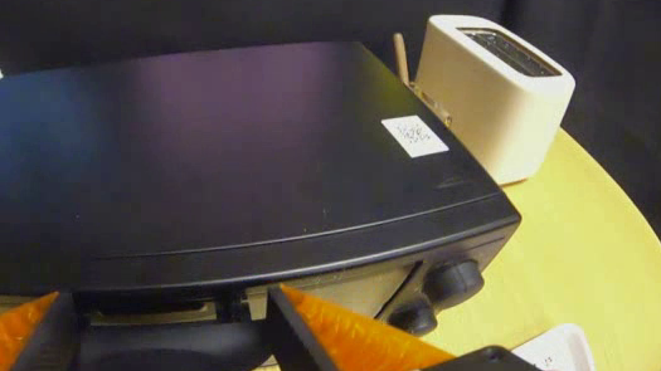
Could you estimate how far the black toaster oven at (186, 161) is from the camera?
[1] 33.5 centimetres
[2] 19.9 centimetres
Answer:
2
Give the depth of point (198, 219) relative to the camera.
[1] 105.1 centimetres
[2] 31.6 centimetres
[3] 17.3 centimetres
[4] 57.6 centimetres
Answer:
3
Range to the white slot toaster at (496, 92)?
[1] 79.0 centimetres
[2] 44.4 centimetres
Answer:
2
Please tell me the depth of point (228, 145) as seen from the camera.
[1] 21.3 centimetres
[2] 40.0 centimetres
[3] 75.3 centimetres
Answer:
1
